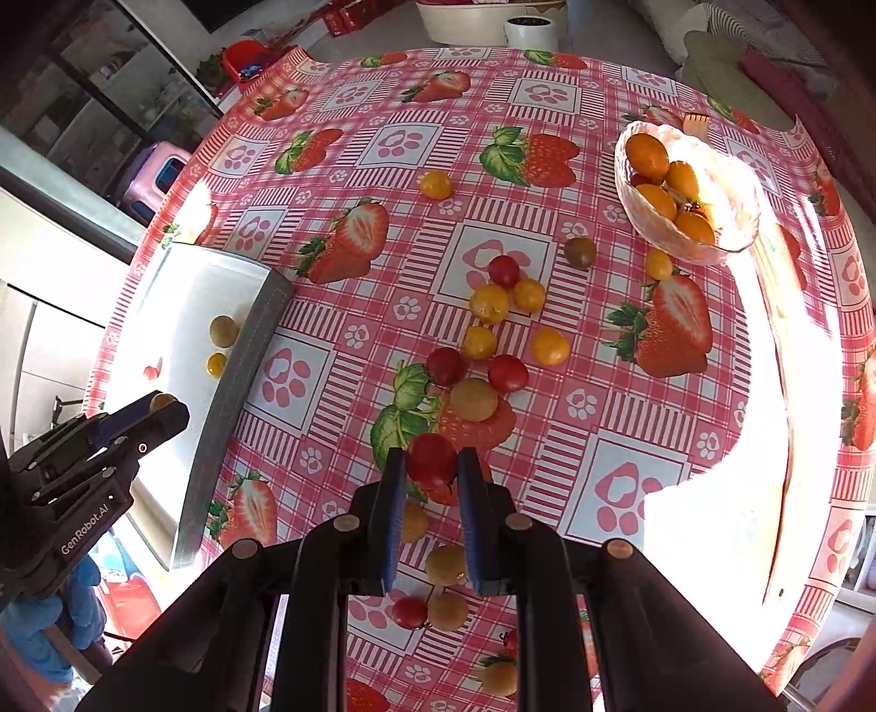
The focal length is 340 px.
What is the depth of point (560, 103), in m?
0.248
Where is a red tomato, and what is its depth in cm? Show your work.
Location: (506, 374)
Edge pixels: (488, 373), (528, 373)
Size in pixels = 528 − 488 = 40 px
Real size ≈ 2.4 cm
Depth = focal length × real size / size in pixels = 340 × 2.4 / 40 = 20.4 cm
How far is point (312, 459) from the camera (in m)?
0.223
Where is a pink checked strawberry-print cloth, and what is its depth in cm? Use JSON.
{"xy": [600, 436], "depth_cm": 18.2}
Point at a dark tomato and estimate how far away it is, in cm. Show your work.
Location: (445, 367)
Edge pixels: (428, 375), (462, 357)
Size in pixels = √((462 − 428)² + (375 − 357)²) = 38 px
Real size ≈ 2.3 cm
Depth = focal length × real size / size in pixels = 340 × 2.3 / 38 = 20.6 cm
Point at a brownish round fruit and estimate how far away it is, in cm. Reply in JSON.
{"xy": [448, 609], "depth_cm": 16.3}
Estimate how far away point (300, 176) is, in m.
0.301
